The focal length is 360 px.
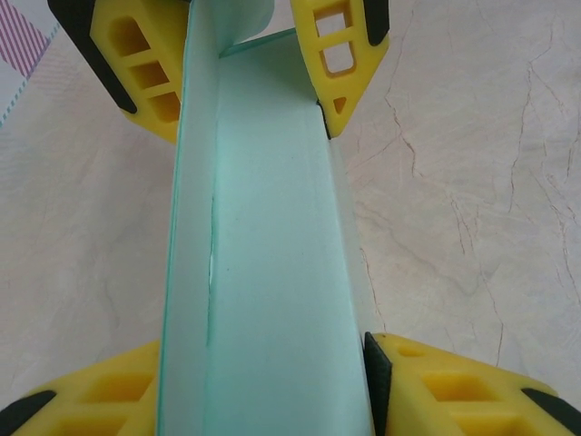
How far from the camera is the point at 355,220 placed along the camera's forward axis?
205 mm

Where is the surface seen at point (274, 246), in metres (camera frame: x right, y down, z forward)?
(-0.003, 0.007, 0.091)

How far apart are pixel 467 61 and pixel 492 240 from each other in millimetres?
129

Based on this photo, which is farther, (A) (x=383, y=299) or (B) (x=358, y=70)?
(A) (x=383, y=299)

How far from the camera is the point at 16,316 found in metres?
0.268

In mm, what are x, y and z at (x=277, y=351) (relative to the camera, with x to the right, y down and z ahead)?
(-2, 29, 78)

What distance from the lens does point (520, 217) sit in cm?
17.5

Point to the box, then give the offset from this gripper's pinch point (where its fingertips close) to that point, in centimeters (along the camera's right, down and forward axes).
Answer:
(272, 253), offset (-0.4, -2.6, -0.3)

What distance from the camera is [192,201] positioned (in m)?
0.087

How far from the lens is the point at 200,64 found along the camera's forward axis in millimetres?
109

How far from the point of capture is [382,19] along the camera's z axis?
98 mm

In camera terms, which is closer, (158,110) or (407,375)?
(407,375)

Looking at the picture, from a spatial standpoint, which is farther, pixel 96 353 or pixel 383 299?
pixel 96 353

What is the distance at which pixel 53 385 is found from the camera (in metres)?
0.065

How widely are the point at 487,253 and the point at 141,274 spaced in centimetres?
21.2

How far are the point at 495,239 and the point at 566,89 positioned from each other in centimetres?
10.2

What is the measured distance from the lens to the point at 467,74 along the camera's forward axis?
0.228 m

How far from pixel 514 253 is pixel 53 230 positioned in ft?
1.104
